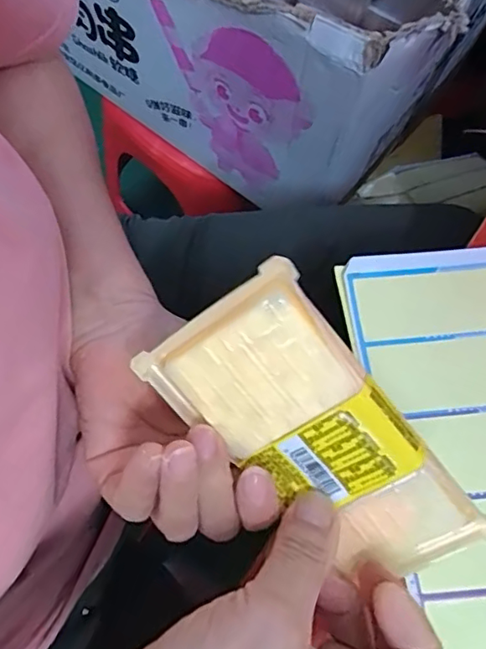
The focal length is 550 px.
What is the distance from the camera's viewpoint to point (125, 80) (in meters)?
0.629

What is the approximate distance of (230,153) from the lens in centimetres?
61.9

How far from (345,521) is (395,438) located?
4.4 centimetres

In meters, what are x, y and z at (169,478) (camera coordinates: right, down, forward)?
(-0.029, 0.056, 0.218)

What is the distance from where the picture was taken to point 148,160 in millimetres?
733

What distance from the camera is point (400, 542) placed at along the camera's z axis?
0.801ft

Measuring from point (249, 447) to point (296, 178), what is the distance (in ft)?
1.296

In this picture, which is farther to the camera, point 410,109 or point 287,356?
point 410,109

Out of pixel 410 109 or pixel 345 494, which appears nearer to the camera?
pixel 345 494

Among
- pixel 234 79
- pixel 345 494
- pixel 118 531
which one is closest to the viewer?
pixel 345 494

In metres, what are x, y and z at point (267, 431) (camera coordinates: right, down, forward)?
(0.009, 0.042, 0.235)

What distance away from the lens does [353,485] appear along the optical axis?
0.238 metres

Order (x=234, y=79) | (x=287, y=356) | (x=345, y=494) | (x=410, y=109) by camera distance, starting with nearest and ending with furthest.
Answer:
(x=287, y=356), (x=345, y=494), (x=234, y=79), (x=410, y=109)

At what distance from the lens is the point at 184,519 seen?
229 mm

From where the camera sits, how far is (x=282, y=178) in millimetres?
586

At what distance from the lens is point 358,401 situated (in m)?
0.223

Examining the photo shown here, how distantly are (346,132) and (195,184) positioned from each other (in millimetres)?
290

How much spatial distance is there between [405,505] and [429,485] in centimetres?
1.3

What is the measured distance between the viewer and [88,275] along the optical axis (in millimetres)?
274

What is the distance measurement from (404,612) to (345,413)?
73 mm

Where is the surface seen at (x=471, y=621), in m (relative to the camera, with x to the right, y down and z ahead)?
(0.102, 0.131, 0.281)

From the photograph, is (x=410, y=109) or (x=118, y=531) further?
(x=410, y=109)

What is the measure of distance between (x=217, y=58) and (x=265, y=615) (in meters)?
0.445
